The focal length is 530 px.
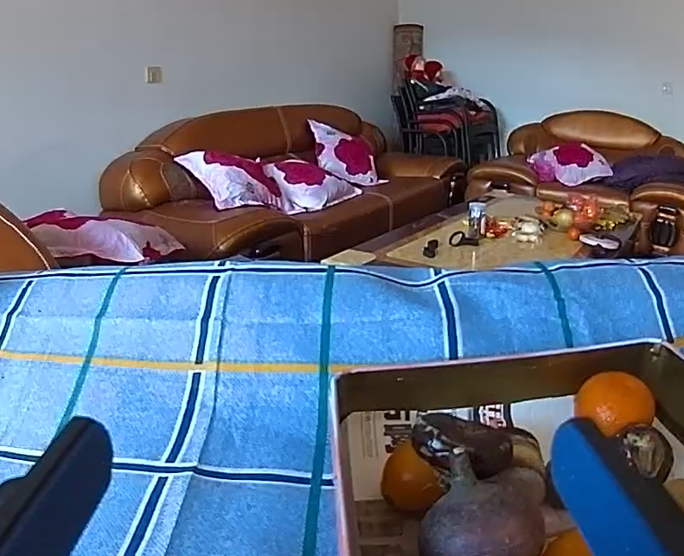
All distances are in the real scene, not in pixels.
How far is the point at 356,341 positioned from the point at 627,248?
1.761 meters

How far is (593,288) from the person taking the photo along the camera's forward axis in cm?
34.1

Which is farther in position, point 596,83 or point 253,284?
point 596,83

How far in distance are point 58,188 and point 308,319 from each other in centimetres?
232.5

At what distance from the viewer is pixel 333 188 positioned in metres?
2.612

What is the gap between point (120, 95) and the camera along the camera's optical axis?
2.374 m

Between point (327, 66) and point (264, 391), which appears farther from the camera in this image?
point (327, 66)

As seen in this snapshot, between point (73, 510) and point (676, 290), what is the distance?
0.380 metres

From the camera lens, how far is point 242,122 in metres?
2.785

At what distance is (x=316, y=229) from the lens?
88.46 inches

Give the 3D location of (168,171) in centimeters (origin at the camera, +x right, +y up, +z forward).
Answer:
(-79.3, 48.5, 229.7)

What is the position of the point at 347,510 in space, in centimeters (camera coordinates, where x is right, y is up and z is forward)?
(0.2, -8.3, 17.7)

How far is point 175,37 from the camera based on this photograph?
8.407 feet

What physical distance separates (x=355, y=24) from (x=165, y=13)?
1.748 meters

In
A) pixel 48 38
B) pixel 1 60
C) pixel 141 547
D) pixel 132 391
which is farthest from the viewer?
pixel 48 38

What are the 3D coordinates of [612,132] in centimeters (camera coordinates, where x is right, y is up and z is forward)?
(189.6, 100.6, 325.6)

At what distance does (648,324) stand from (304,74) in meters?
3.437

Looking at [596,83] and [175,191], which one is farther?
[596,83]

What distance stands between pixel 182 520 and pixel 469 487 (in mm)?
133

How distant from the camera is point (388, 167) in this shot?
11.115 feet

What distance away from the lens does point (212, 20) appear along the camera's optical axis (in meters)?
2.729

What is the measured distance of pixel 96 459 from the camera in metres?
0.095

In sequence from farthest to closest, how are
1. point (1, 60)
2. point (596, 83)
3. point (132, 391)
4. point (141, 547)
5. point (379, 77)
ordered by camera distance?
point (379, 77), point (596, 83), point (1, 60), point (132, 391), point (141, 547)
